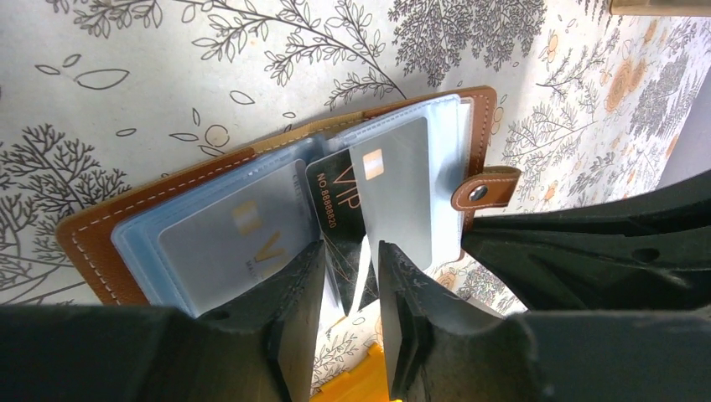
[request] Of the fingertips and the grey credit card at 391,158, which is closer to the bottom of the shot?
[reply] The fingertips
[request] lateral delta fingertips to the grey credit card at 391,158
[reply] Right: 0.015 m
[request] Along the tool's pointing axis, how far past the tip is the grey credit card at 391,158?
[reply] 0.023 m
